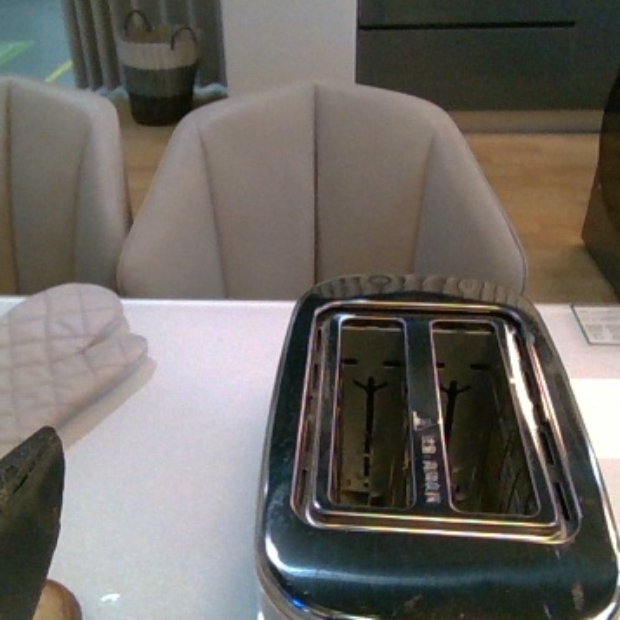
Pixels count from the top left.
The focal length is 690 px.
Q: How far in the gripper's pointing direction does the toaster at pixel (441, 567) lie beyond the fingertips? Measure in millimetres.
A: 104 mm
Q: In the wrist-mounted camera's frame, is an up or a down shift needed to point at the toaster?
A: down
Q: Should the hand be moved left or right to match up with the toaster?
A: right
